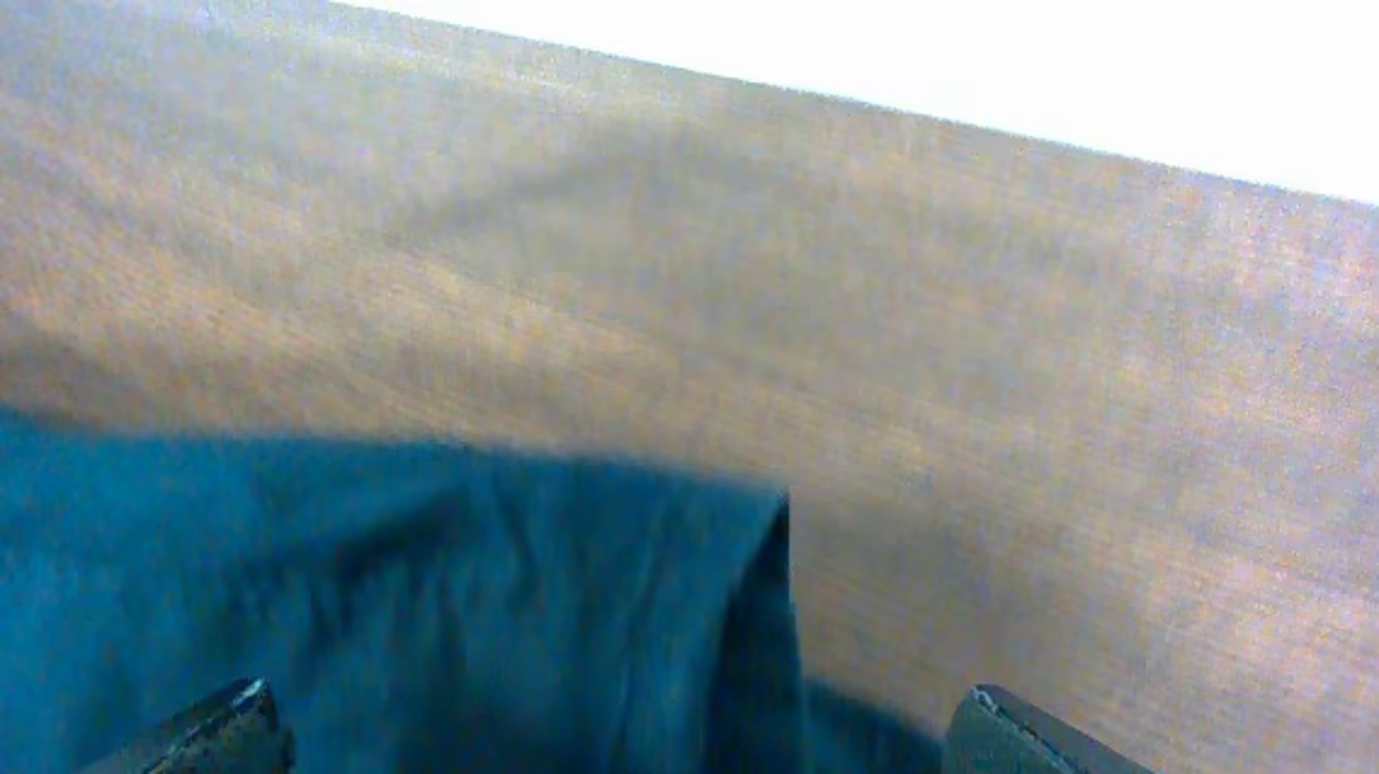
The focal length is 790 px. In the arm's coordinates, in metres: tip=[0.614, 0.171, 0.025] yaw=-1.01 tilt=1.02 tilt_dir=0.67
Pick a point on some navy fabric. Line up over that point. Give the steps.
Navy fabric: pixel (506, 615)
Spot straight below the gripper: (647, 770)
Offset right in the image: about -0.026 m
Offset up in the image: about 0.027 m
Image right, in the arm's axes = (cos(yaw), sin(yaw)) = (cos(-1.01), sin(-1.01)) = (0.532, -0.847)
Image up, in the arm's axes = (-sin(yaw), cos(yaw)) = (0.847, 0.532)
Move = offset right * image right + offset up * image up = -0.026 * (0.532, -0.847) + 0.027 * (0.847, 0.532) = (0.009, 0.036) m
Goal = tip + move = (0.614, 0.171) + (0.009, 0.036) = (0.623, 0.207) m
Distance to move = sqrt(0.009^2 + 0.036^2) = 0.037 m
Lined up before moving (within 0.02 m)? 0.037 >= 0.02, so no
